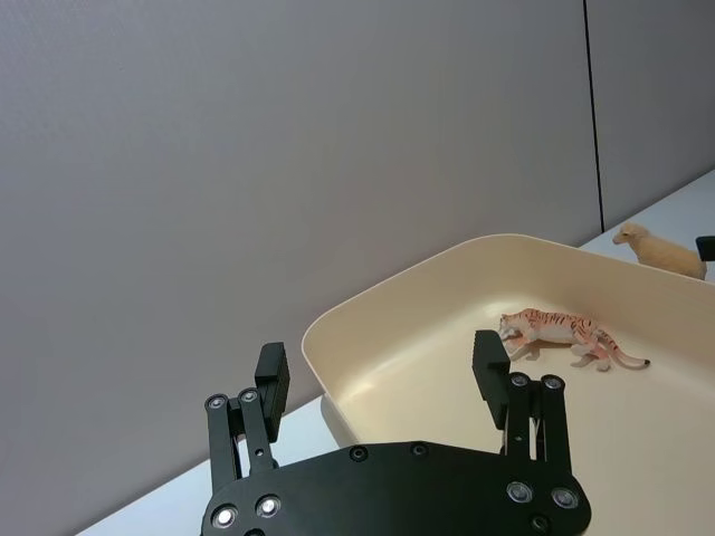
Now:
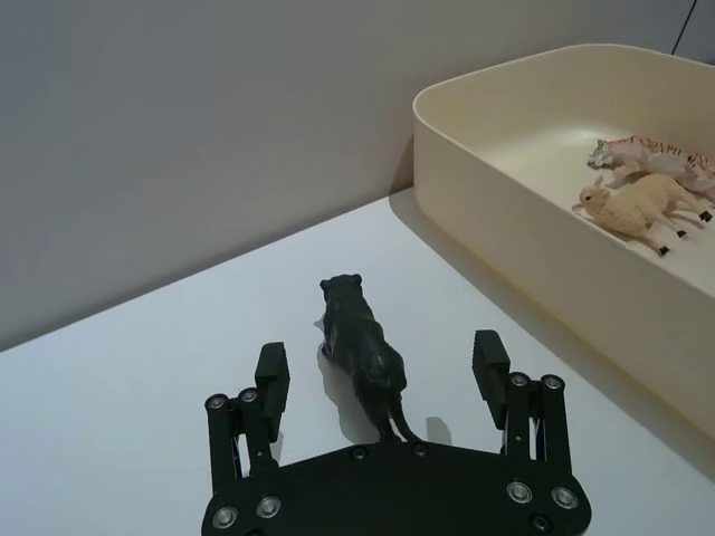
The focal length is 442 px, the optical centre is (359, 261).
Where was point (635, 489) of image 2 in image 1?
out of view
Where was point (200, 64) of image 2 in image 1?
[127, 356]
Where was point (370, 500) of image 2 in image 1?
on the gripper
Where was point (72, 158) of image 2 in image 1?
[50, 433]
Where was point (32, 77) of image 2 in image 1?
[22, 395]
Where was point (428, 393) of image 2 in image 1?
out of view
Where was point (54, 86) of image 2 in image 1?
[35, 396]
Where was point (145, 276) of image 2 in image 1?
[115, 499]
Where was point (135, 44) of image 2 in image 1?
[81, 359]
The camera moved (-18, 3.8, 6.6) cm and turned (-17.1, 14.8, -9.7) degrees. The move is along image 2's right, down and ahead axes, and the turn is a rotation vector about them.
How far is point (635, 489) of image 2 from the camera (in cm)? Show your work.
In image 1: out of view, so can't triangulate
Depth by eye ~ 19.3 cm
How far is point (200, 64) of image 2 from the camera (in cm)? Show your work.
In image 1: (127, 356)
Lens distortion: small
With the camera's turn undone = (127, 356) rotated by (17.1, -14.8, 9.7) degrees = (-48, 169)
Parallax in x = -48 - 200 = -248 px
Pixels from centre = -48 - 359 = -407 px
Depth = (focal length * move right - pixels from centre * move ahead) / parallax = (442 * (-18) - (-407) * 6.6) / (-248) = (-7956 - (-2686.2)) / (-248) = -5269.8 / (-248) = 21.2 cm
